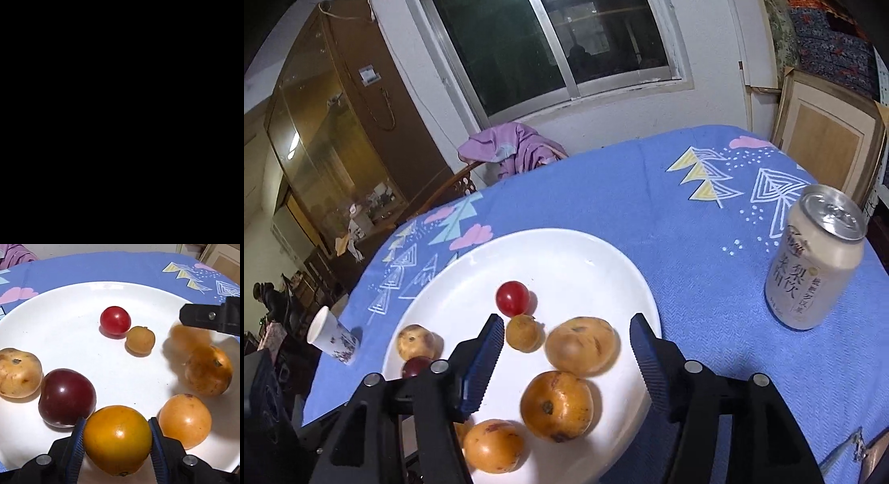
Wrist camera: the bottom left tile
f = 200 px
Operator: Tell me the distance from the camera to the cherry tomato seen at [114, 320]. Give it in mm. No need to be exact. Format: JSON
Robot: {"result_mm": 194}
Operator: Please work out how wide the small brown fruit seen at [140, 340] is. Give it in mm. No need to be exact. Format: JSON
Robot: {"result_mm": 28}
Operator: Looking at this photo, what's the depth of the dark red plum seen at [67, 397] (mm)? No need to be exact. Format: JSON
Robot: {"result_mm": 118}
Operator: For the smooth orange fruit seen at [185, 420] and the small brown fruit seen at [140, 340], which is farther from the camera? Format: JSON
Robot: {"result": "small brown fruit"}
